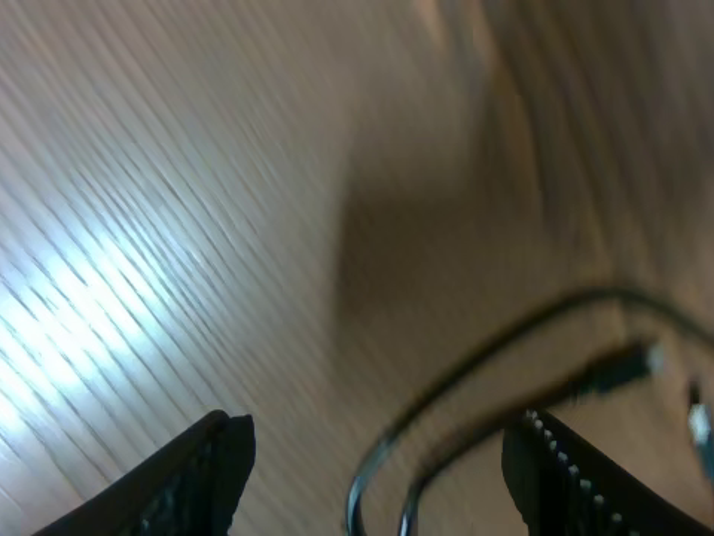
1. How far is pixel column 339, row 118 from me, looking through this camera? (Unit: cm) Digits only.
14.6
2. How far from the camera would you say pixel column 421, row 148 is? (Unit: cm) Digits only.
15.1
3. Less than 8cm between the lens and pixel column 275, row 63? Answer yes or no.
No.
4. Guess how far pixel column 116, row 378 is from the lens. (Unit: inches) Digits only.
6.1
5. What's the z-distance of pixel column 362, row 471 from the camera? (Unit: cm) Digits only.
17.1
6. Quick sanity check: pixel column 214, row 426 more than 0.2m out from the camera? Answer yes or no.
No.
